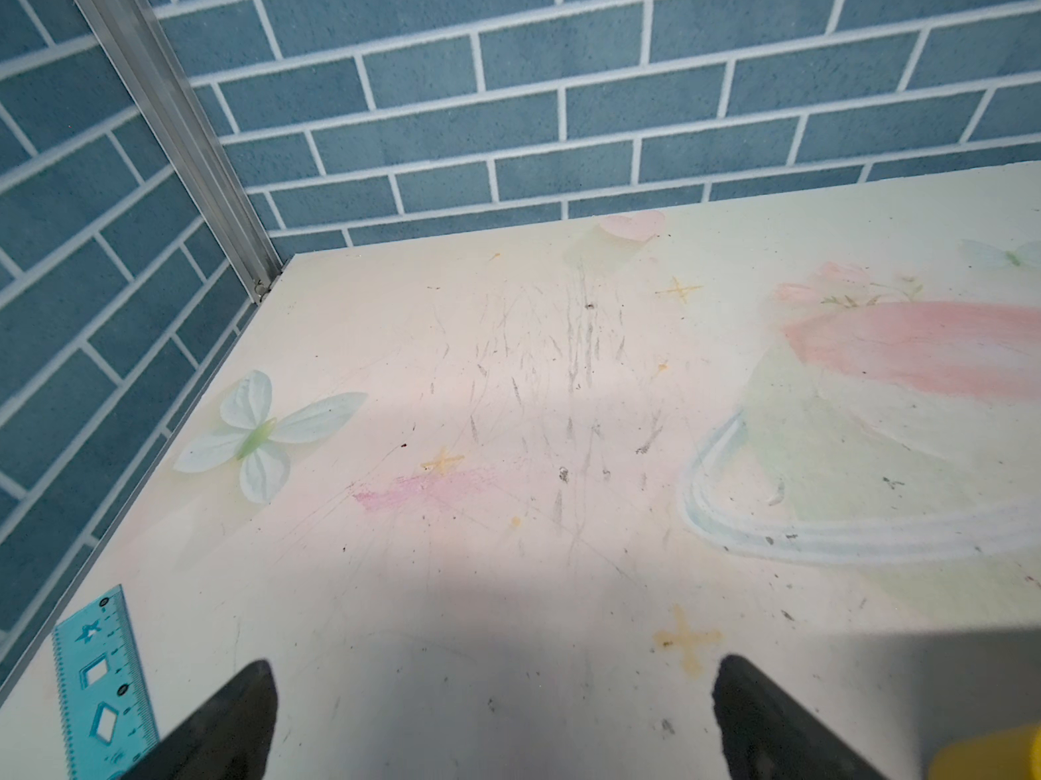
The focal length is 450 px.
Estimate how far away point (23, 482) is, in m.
0.272
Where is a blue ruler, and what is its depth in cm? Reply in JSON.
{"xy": [105, 680], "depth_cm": 19.1}
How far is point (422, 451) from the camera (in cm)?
24.7
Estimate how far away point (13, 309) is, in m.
0.273
